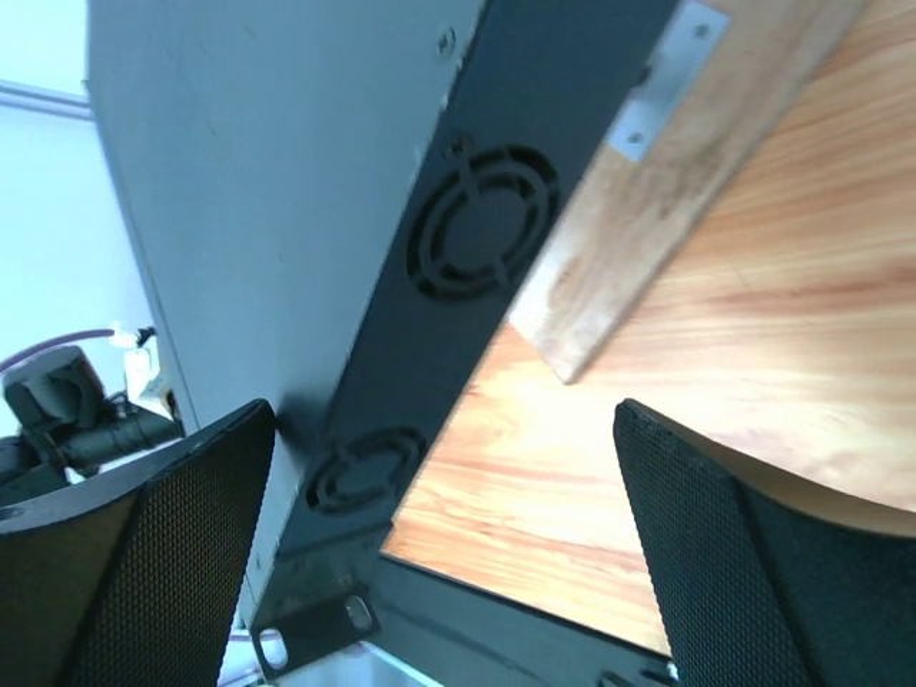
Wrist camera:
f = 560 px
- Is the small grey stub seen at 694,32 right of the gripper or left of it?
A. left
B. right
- B
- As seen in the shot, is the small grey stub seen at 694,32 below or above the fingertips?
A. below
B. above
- B
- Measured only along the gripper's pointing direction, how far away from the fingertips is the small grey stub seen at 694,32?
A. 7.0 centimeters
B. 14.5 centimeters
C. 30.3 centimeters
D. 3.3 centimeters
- C
